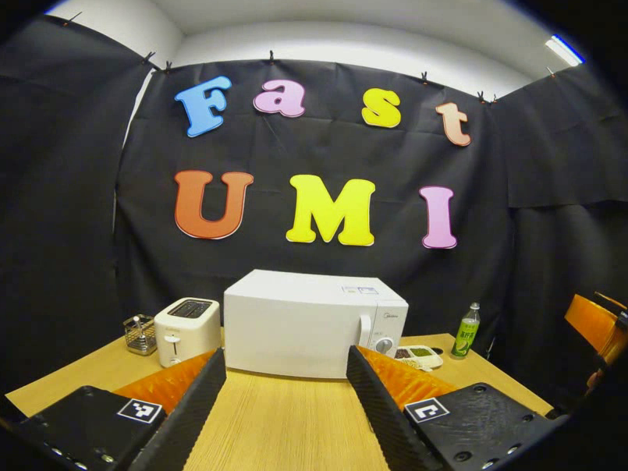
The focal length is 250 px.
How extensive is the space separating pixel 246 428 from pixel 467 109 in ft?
5.26

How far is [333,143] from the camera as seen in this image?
36.64 inches

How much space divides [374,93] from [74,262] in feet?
4.70

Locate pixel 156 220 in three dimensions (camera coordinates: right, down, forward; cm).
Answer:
(-59.8, -7.2, 81.7)

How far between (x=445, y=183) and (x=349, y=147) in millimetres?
441

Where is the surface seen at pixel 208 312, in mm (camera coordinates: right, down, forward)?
(-251, 210, 536)

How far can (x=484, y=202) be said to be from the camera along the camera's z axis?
3.084 ft

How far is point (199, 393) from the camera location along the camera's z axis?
0.280ft

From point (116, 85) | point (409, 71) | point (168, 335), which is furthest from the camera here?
point (409, 71)

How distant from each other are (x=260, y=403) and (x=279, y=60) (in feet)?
4.68

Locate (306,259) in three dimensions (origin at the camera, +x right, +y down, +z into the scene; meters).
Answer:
(-0.025, 0.099, 0.912)

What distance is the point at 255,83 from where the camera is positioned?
894 mm

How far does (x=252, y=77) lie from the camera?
89.1cm

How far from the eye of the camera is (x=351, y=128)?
0.93m

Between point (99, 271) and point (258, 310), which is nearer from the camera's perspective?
point (258, 310)

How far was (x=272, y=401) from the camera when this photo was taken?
39.5 cm

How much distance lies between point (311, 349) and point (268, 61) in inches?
51.08

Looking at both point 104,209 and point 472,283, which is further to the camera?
point 472,283

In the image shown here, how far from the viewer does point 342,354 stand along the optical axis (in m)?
0.49

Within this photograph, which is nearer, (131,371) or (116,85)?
(131,371)

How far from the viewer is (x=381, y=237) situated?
3.043ft

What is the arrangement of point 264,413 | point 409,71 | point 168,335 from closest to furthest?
point 264,413, point 168,335, point 409,71

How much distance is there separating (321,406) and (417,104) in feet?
4.32
